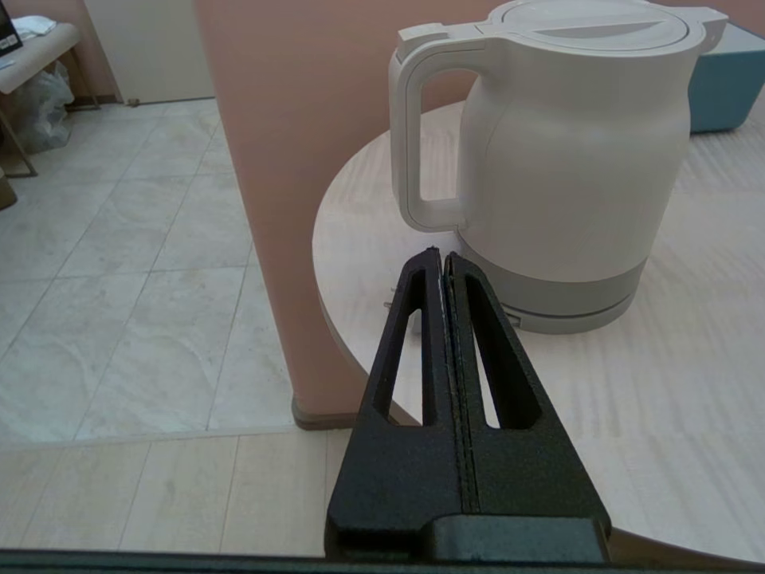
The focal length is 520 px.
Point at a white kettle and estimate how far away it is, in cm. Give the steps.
Pixel: (571, 151)
Edge pixels: (389, 96), (673, 187)
Apparent size = √((673 - 389)² + (187 - 96)²) = 298 px
True size ≈ 17.5 cm
Depth = focal length · true size / apparent size = 520 · 17.5 / 298 = 30.5 cm
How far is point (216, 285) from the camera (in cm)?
162.6
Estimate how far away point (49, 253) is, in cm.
177.4
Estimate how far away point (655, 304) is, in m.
0.39
